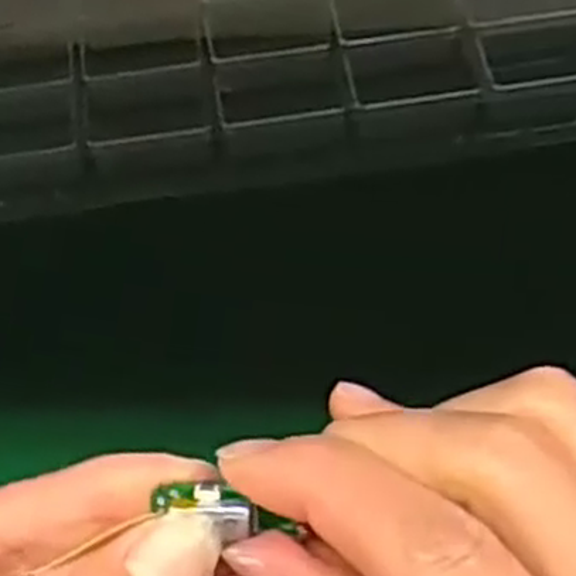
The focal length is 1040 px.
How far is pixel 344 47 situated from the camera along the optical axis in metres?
0.45

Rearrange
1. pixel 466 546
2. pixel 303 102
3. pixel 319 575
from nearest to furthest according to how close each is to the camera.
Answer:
pixel 466 546
pixel 319 575
pixel 303 102

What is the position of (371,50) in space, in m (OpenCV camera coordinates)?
(0.036, -0.103, 0.451)

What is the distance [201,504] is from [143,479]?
12 mm

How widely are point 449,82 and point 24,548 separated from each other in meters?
0.30

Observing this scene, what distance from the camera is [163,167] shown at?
17.46 inches

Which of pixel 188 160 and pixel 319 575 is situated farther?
pixel 188 160

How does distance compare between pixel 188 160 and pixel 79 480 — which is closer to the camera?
pixel 79 480

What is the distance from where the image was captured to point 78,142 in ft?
1.42

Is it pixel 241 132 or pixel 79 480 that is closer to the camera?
pixel 79 480

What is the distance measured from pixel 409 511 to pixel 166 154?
29.7 cm

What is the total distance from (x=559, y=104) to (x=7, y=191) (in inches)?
9.39

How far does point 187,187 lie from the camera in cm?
45.2

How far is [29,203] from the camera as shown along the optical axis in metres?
0.44

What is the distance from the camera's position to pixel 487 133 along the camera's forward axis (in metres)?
0.46

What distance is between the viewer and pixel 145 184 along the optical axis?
447 mm

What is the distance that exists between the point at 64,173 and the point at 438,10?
0.18 meters

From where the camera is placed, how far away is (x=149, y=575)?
185 millimetres

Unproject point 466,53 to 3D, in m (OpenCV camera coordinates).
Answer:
(0.076, -0.100, 0.446)

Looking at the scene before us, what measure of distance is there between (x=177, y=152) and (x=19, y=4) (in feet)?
0.37

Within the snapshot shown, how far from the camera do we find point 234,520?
0.19 meters

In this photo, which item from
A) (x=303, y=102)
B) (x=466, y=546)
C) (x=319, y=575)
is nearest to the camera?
(x=466, y=546)

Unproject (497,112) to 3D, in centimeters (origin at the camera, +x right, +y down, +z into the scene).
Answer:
(8.9, -7.5, 45.2)
